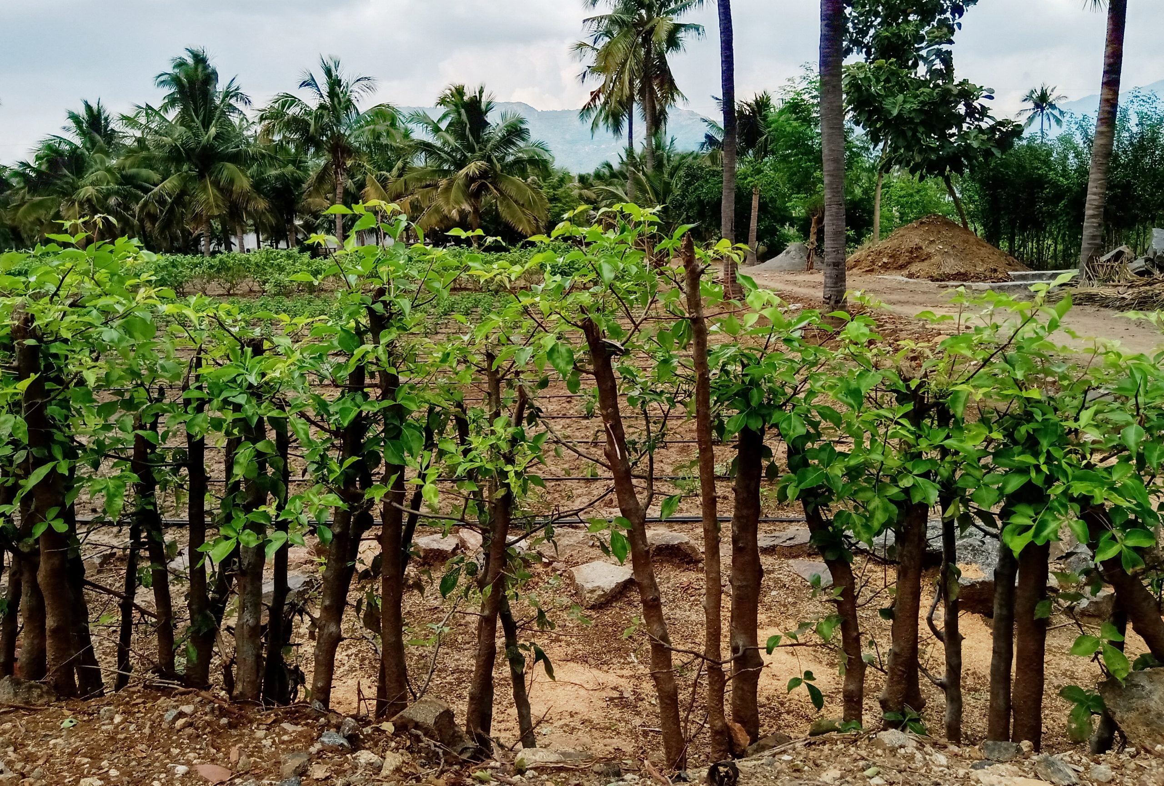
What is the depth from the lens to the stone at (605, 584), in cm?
416.8
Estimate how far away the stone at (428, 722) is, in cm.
192.1
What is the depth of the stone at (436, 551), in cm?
460.9
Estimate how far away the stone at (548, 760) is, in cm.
189.3
